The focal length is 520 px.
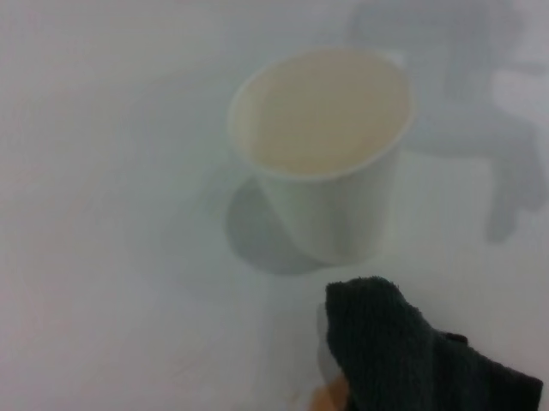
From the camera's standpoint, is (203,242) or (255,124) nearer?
(255,124)

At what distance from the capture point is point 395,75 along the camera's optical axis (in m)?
0.203

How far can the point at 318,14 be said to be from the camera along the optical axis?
1.203 feet

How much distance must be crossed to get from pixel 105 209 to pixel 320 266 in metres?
0.131

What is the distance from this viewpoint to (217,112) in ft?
1.081

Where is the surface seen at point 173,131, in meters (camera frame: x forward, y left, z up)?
(0.327, 0.059, 0.048)

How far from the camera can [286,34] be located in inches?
14.20

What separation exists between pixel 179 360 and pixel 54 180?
0.495 feet

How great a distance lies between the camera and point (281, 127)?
23.4 centimetres

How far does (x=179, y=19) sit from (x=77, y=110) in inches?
4.16

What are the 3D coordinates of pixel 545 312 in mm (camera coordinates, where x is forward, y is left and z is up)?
(219, -115, -44)

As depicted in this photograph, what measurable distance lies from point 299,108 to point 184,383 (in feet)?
0.435

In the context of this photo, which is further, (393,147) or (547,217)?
(547,217)

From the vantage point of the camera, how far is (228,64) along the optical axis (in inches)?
13.96

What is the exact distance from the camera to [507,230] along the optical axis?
24.4 cm

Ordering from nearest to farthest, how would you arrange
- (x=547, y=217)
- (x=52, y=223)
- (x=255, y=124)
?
1. (x=255, y=124)
2. (x=547, y=217)
3. (x=52, y=223)

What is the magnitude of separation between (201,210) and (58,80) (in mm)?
176

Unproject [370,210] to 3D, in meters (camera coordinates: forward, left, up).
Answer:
(0.212, -0.041, -0.001)

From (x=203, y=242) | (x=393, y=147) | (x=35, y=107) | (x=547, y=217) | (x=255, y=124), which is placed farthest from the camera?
(x=35, y=107)

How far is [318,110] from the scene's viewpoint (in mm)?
237

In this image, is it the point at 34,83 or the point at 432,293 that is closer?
the point at 432,293

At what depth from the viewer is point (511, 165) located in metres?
0.264

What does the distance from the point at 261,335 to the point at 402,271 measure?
7.2cm
